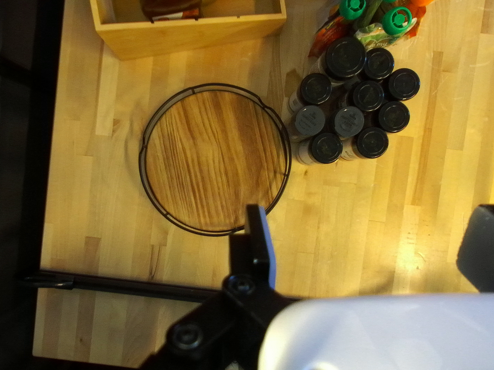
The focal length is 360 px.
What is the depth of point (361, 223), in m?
0.613
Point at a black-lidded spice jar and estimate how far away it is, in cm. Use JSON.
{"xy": [311, 94], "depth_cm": 49.6}
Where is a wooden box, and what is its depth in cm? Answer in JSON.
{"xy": [238, 20], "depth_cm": 51.6}
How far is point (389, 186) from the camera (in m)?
0.609
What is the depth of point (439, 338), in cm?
7.0
